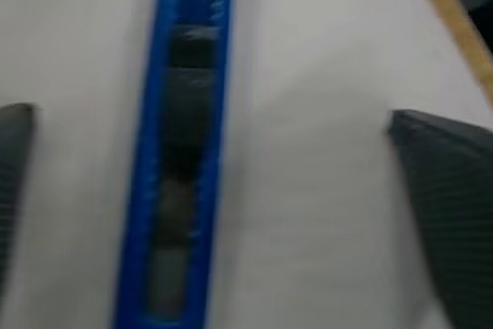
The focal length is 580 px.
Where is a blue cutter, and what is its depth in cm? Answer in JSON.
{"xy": [159, 323], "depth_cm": 8.4}
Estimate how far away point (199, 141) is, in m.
0.09
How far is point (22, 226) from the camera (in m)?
0.09
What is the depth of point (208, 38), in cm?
10.0
